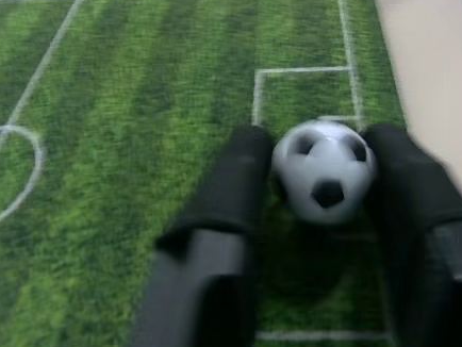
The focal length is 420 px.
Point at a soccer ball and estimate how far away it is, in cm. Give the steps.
Location: (323, 169)
Endpoints: (296, 215), (345, 125)
Span in pixels = sqrt((345 - 296)**2 + (215 - 125)**2) = 102 px
Real span ~ 2.2 cm
Depth = focal length * real span / span in pixels = 420 * 2.2 / 102 = 9.1 cm
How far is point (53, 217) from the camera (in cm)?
11.0
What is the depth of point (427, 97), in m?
0.128
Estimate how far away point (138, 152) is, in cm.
12.1
